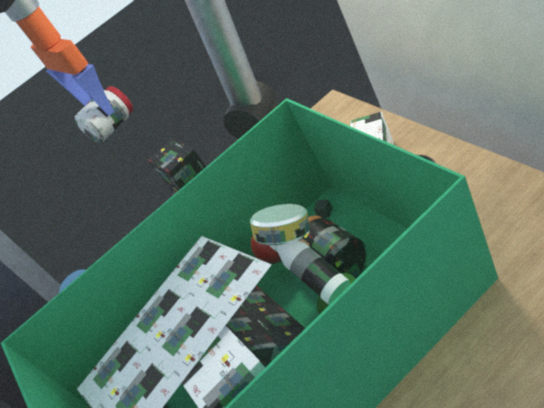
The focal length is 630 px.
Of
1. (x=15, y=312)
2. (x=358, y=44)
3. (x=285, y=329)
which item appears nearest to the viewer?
(x=285, y=329)

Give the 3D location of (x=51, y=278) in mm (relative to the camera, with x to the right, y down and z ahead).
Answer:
(-862, 293, 2483)

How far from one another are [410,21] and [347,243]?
1.631ft

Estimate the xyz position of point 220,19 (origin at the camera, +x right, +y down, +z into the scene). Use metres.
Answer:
(-0.090, -0.323, 1.101)

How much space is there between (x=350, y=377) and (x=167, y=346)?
0.26m

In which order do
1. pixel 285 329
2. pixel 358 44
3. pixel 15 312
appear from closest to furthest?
pixel 285 329, pixel 358 44, pixel 15 312

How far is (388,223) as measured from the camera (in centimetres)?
108.8

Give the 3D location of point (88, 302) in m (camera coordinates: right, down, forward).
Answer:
(-0.294, 0.158, 1.017)

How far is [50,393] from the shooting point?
96.6cm

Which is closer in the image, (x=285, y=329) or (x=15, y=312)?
(x=285, y=329)

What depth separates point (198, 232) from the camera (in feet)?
3.56

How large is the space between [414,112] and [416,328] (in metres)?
0.72

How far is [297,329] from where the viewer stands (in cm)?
94.9

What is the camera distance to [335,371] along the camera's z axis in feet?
2.58

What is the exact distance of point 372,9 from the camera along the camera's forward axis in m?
1.29

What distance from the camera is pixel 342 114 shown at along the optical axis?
1366mm

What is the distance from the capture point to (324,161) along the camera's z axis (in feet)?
3.78

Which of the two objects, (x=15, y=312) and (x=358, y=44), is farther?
(x=15, y=312)

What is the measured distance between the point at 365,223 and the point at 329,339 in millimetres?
389

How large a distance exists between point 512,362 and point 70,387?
0.70 meters

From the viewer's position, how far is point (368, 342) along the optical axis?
803mm

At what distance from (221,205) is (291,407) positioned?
0.42m
